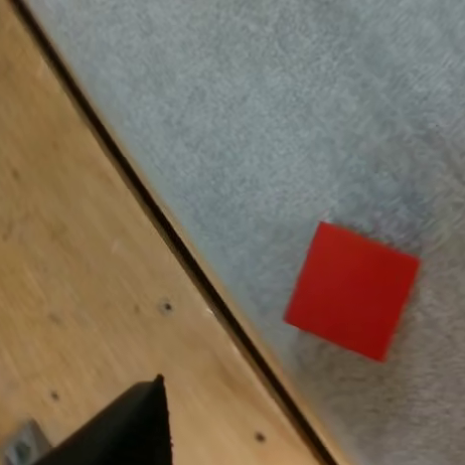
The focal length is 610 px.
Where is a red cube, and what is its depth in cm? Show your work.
Location: (352, 290)
Endpoints: (331, 342), (372, 239)
Apparent size = √((372 - 331)² + (342 - 239)²) = 111 px
Physical size ≈ 4.0 cm
Depth = focal length × physical size / apparent size = 610 × 4.0 / 111 = 22.0 cm
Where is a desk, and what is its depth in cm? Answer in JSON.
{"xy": [66, 249], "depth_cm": 28.3}
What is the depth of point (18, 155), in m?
0.286
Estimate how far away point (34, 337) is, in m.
0.287
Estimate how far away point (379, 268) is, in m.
0.219
